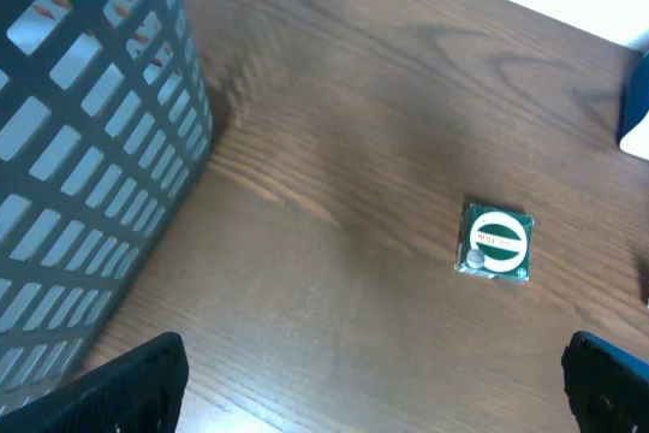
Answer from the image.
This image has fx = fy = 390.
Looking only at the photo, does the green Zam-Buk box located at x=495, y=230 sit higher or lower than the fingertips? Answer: In the photo, the green Zam-Buk box located at x=495, y=230 appears higher than the fingertips.
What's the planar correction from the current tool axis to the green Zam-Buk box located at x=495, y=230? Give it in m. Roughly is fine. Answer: You'd move 0.12m right and 0.10m down.
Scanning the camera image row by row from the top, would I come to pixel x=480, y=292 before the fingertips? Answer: Yes.
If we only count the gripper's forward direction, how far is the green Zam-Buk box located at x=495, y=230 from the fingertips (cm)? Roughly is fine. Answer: 25cm forward.
